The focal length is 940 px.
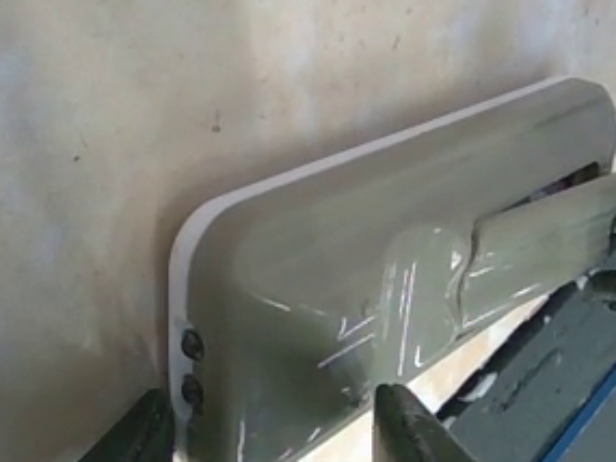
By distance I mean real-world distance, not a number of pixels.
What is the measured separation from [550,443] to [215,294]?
209 millimetres

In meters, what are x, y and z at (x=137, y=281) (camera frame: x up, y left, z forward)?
(-0.008, 0.025, 0.137)

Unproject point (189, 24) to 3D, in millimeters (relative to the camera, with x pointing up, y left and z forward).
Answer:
(28, 17, 131)

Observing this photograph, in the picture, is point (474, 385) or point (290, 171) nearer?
point (290, 171)

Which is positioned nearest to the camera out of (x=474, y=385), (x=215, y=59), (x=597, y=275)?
(x=215, y=59)

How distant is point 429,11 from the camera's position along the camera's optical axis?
17.8cm

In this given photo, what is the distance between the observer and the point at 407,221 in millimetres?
157

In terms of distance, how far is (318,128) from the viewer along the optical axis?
161 mm

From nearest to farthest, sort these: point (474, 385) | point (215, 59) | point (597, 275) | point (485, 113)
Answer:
1. point (215, 59)
2. point (485, 113)
3. point (597, 275)
4. point (474, 385)

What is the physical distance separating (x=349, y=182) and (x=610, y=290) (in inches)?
3.35

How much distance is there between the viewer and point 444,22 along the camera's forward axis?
0.603 ft

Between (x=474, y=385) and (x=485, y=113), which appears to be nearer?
(x=485, y=113)

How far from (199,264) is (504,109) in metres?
0.080

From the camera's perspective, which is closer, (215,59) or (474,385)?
(215,59)

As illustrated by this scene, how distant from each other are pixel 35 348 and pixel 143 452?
0.081 feet

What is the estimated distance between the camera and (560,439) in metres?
0.315

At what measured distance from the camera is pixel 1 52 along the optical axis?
109 millimetres

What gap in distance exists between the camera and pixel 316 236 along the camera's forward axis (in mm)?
143

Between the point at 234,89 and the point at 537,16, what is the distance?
98 millimetres

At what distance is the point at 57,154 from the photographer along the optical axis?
0.392 ft

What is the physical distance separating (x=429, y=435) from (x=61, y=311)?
0.173ft

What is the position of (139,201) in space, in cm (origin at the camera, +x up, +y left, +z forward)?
(0.4, 2.4, 13.3)

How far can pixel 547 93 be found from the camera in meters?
0.196
